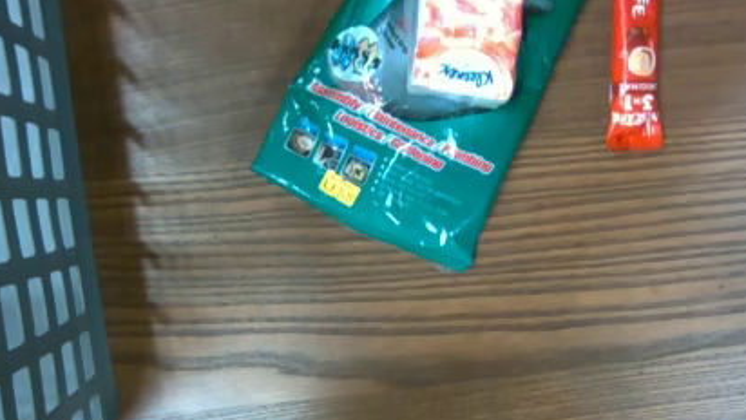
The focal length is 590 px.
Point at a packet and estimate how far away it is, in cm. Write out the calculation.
Pixel: (419, 87)
Endpoints: (337, 15), (539, 103)
Apparent size = √((539 − 337)² + (103 − 15)²) = 220 px
Physical size ≈ 12.6 cm
Depth = focal length × physical size / apparent size = 590 × 12.6 / 220 = 33.8 cm
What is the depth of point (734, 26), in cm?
34.8
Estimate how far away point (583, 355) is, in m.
0.368
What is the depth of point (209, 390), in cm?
36.8
